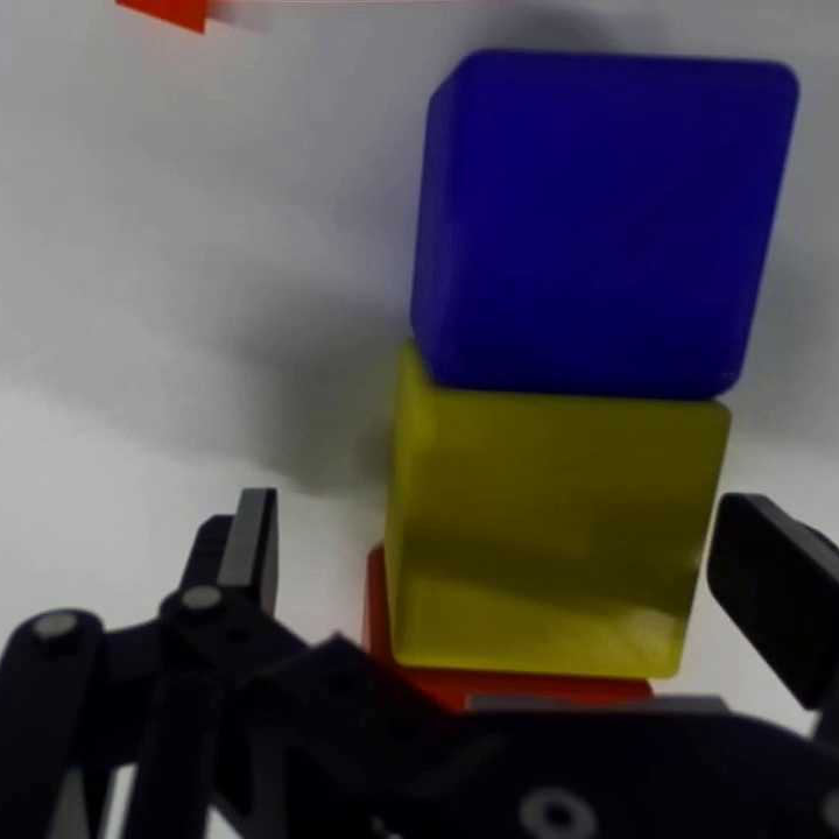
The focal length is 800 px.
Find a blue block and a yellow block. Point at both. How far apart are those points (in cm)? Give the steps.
Blue block: at (604, 182), depth ≈ 11.5 cm
Yellow block: at (551, 491), depth ≈ 12.9 cm
Offset across the image ≈ 4.6 cm
Depth offset = 12.9 − 11.5 = 1.4 cm
Straight-line distance = √(offset across the image² + depth offset²) = √(4.6² + 1.4²) = 4.8 cm
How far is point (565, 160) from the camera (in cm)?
11.4
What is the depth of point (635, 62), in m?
0.11
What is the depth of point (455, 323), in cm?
12.2
